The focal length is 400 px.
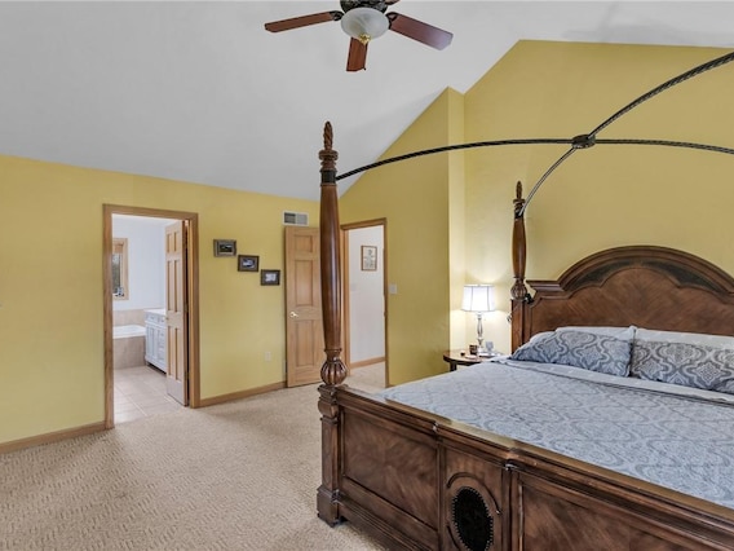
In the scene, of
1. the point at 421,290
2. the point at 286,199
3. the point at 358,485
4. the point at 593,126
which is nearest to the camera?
the point at 358,485

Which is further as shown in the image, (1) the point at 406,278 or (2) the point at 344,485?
(1) the point at 406,278

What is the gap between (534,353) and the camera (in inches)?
116

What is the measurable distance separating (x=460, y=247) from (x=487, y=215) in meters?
0.43

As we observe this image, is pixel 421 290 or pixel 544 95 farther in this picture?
pixel 421 290

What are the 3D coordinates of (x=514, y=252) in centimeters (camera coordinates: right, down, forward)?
(132, -20, 355)

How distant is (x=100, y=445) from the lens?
3.50m

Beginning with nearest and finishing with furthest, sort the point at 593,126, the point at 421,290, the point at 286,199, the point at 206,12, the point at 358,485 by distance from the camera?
the point at 358,485 → the point at 206,12 → the point at 593,126 → the point at 421,290 → the point at 286,199

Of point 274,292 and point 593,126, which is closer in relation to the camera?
point 593,126

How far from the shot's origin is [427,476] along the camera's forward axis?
1.80m

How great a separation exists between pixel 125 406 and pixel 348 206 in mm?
3475

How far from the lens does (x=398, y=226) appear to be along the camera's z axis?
4.65m

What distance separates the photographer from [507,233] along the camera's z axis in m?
3.89

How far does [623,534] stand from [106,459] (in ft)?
11.6

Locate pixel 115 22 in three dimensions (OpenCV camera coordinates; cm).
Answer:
(-163, -164, 268)

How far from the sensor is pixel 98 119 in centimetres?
335

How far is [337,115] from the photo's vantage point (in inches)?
161

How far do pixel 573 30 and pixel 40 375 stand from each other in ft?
17.7

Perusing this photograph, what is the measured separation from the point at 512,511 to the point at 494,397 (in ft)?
2.39

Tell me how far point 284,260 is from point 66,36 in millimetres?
2943

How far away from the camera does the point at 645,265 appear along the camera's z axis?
9.62 feet

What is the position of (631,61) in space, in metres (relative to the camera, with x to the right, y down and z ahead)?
(2.11, -1.71, 3.15)

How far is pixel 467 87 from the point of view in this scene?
4237mm
